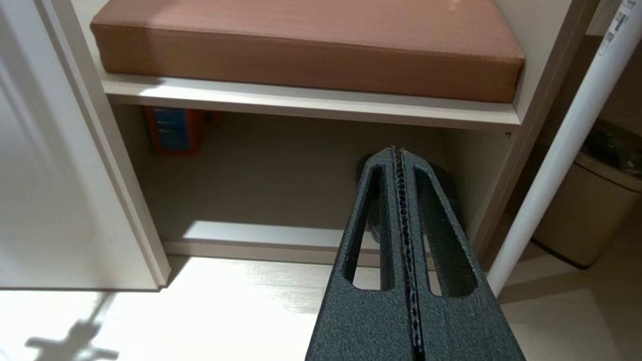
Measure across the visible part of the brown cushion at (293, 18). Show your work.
True span: about 65.8 cm
Edge pixels: (106, 4), (512, 35)
Span in the image = sqrt((512 - 106)^2 + (35 - 4)^2) = 407 px
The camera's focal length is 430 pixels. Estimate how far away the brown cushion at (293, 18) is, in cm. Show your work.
Distance from the camera = focal length * true span / span in the image = 430 * 65.8 / 407 = 69.5 cm
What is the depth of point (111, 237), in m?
0.756
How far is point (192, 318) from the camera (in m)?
0.848
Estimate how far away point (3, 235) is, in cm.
74.3
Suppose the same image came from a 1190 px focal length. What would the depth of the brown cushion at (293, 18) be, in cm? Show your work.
Distance from the camera = focal length * true span / span in the image = 1190 * 65.8 / 407 = 192.4 cm
